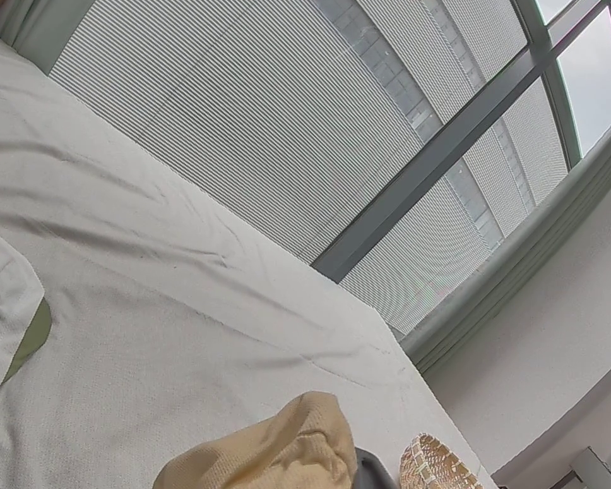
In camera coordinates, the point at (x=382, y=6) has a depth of 110.1 centimeters.
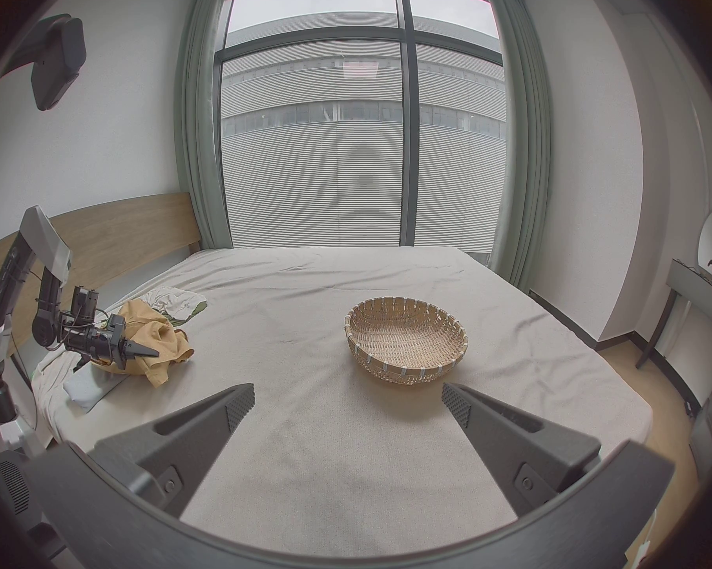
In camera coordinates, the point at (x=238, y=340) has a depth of 49.5 centimeters.
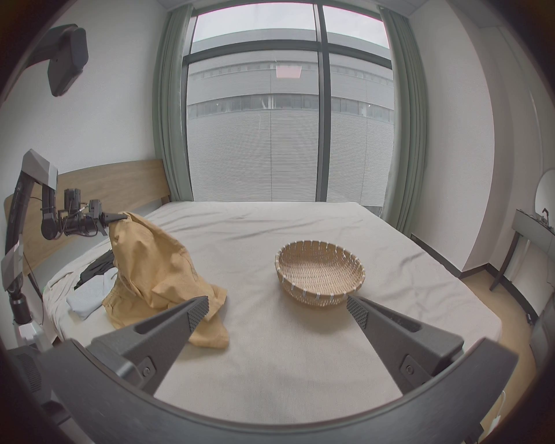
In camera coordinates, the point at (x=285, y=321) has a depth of 32.7 centimeters.
